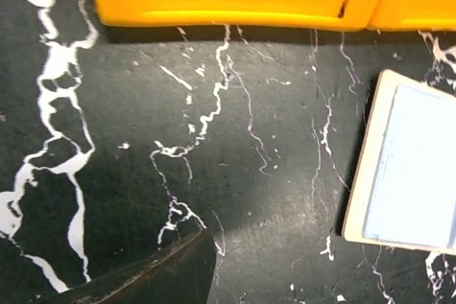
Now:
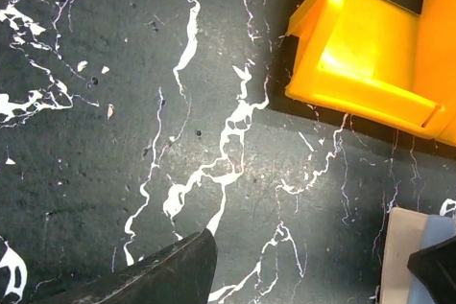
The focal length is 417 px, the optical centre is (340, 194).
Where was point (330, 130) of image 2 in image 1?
[210, 51]
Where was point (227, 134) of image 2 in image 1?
[48, 101]
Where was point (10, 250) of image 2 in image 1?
out of view
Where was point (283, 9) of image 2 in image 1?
out of view
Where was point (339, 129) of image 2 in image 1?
[223, 46]
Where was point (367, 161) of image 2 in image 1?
[277, 81]
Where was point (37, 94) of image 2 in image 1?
out of view
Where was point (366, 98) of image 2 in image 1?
out of view
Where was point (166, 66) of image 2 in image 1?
out of view
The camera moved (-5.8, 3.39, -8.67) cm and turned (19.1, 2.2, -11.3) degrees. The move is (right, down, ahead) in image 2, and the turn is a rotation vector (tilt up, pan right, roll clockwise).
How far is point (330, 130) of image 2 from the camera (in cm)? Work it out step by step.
In image 1: (210, 51)
Lens distortion: small
With the camera's turn undone = (210, 51) rotated by (-19.1, -2.2, 11.3) degrees = (217, 171)
Disparity in x = 217 - 330 = -113 px
Pixels from centre = 217 - 340 = -123 px
Depth = (focal length * move right - pixels from centre * move ahead) / disparity = (417 * (-5.8) - (-123) * (-8.67)) / (-113) = (-2418.6 - 1066.41) / (-113) = -3485.01 / (-113) = 30.8 cm
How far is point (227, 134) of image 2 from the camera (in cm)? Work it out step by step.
In image 1: (48, 101)
Lens distortion: too large to triangulate
Depth by eye: about 27.2 cm
